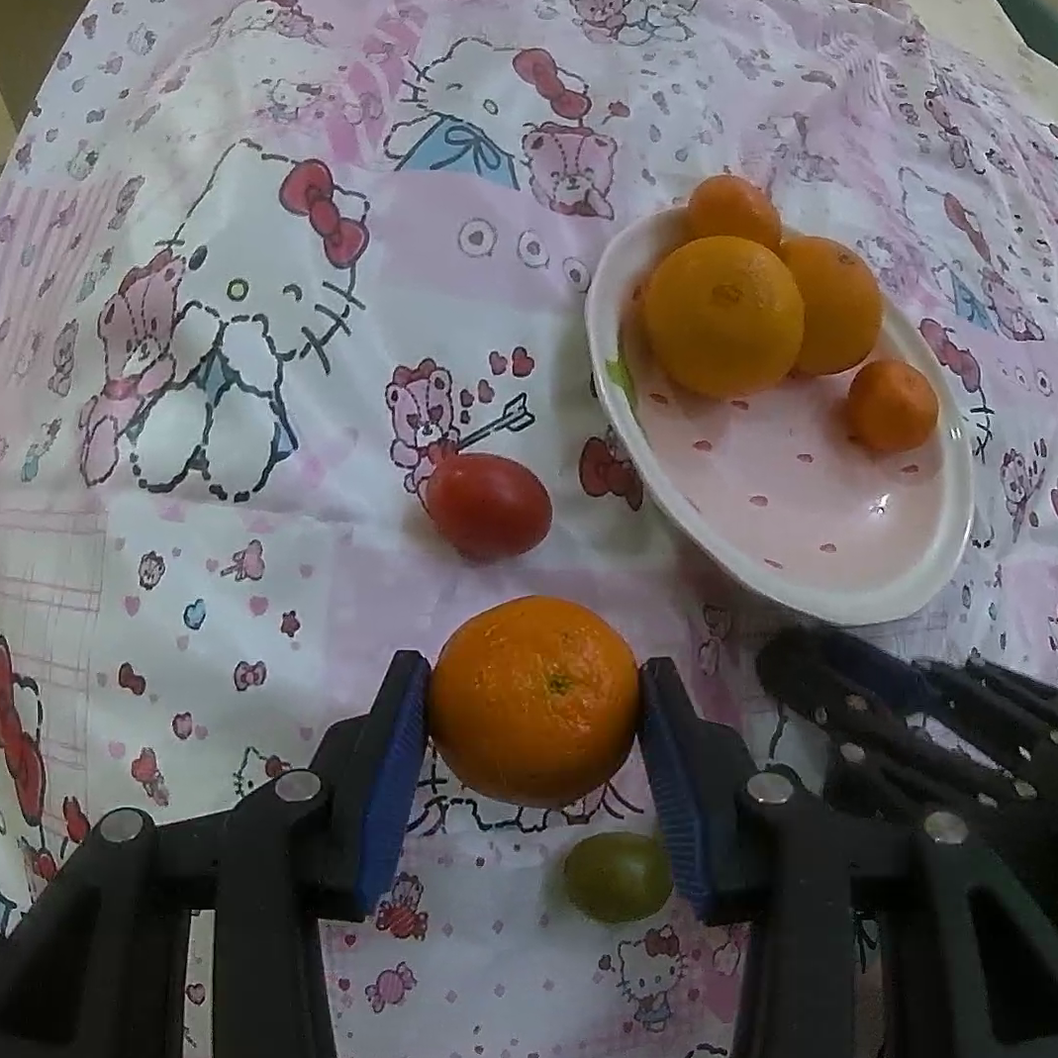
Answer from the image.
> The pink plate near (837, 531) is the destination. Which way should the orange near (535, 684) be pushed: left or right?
Right
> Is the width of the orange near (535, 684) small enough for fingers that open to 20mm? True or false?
False
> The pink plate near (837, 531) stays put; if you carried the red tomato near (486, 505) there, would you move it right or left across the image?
Right
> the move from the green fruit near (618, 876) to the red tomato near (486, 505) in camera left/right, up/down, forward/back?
Left: 38mm; up: 106mm; forward: 23mm
